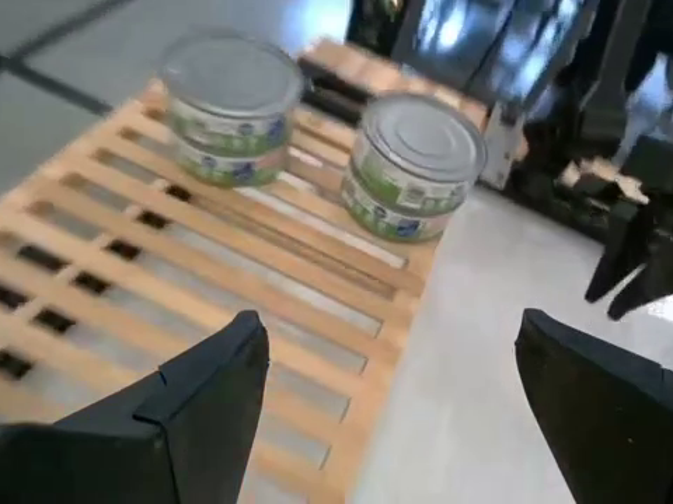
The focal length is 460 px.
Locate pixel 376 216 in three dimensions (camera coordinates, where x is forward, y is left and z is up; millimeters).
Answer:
(293, -26, 23)

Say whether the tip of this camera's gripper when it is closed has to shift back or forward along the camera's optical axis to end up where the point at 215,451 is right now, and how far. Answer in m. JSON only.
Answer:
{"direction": "back", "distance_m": 0.034}

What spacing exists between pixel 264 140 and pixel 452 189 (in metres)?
0.119

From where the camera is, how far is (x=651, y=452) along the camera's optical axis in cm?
6.3

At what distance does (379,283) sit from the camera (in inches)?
11.48

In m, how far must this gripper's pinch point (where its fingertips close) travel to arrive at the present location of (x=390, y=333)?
0.164

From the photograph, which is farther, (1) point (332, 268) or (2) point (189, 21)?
(2) point (189, 21)

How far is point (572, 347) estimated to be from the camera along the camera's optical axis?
0.267 ft

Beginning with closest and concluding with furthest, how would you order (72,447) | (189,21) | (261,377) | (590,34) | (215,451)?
(72,447) → (215,451) → (261,377) → (590,34) → (189,21)

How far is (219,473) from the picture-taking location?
7.7cm

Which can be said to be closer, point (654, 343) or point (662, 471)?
point (662, 471)

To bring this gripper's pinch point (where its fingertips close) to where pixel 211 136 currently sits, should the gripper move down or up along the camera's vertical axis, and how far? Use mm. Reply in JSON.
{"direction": "up", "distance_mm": 89}

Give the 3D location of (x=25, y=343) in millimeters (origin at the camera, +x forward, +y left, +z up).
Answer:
(225, 153, -45)

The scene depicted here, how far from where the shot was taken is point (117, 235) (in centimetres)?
26.9

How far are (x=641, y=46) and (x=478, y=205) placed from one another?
0.244 m

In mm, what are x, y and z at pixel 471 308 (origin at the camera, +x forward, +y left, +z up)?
(498, -150, -63)

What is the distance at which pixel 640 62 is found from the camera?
48.9 centimetres

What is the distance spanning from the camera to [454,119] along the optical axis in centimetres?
30.7

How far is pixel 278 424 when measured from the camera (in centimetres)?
23.0

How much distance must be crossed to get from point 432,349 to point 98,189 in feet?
1.087

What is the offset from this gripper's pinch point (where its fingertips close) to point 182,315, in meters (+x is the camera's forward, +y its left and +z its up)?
(0.142, 0.097, -0.015)

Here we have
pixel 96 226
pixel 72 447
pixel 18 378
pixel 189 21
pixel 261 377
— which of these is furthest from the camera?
pixel 189 21

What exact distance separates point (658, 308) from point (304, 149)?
49.9 centimetres

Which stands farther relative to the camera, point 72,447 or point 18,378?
point 18,378

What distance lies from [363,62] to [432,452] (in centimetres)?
58.8

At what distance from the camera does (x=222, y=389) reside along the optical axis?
0.076 m

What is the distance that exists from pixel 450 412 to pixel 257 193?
0.903ft
